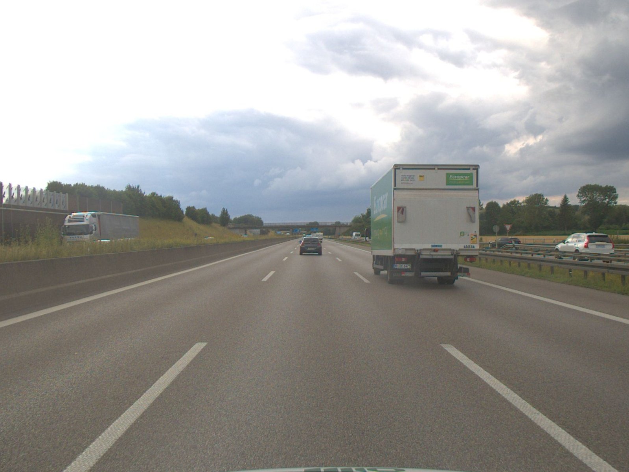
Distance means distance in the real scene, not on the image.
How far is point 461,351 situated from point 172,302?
781 centimetres

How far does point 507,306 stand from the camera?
13779mm

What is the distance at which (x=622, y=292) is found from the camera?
17.6 m

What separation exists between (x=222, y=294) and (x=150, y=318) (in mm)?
4564

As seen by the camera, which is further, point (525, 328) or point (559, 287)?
point (559, 287)

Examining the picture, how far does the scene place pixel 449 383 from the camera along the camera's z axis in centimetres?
664

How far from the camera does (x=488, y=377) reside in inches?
272

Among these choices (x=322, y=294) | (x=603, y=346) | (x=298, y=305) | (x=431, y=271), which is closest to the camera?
(x=603, y=346)

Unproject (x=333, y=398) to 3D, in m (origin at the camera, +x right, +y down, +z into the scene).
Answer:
(0.18, 1.47, 6.03)

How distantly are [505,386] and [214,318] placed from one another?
639 cm

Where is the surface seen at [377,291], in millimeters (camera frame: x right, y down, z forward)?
(1735, 1451, 17404)

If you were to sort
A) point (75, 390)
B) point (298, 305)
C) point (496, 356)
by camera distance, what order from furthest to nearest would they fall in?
1. point (298, 305)
2. point (496, 356)
3. point (75, 390)

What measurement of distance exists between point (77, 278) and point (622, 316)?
41.4 feet

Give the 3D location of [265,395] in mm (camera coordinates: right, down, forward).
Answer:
(-464, 1454, 6074)

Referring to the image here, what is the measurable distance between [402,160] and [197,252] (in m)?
18.8

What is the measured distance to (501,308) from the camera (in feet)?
44.4

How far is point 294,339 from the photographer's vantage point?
939cm

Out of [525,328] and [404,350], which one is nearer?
[404,350]

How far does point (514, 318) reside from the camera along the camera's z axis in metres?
11.8

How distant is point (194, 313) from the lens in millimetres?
12378

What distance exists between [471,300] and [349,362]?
26.8ft

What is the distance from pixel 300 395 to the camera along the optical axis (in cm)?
614
